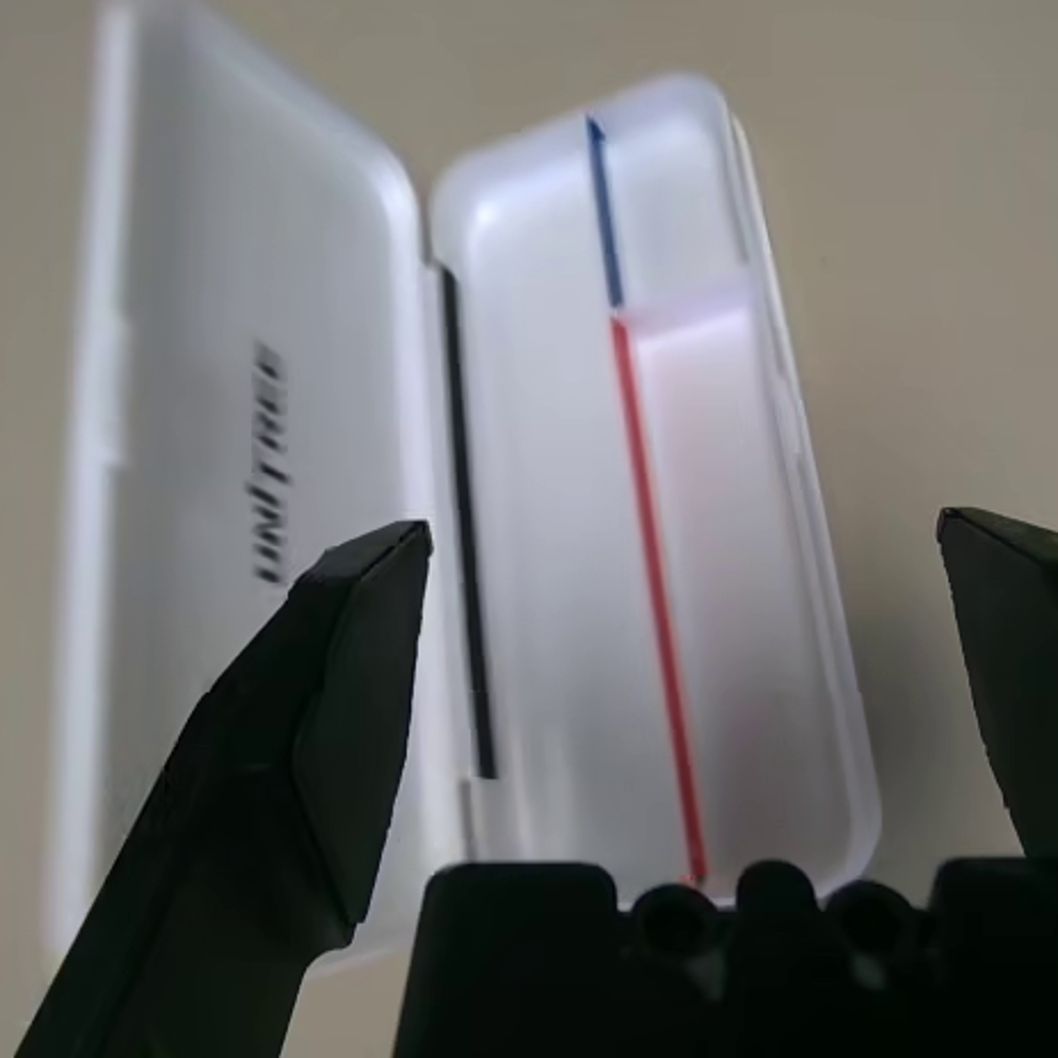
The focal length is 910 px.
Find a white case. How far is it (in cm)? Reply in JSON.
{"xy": [583, 407], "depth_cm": 22.6}
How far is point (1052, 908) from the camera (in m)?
0.061
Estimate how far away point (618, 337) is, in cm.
22.7
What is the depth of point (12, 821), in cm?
26.3
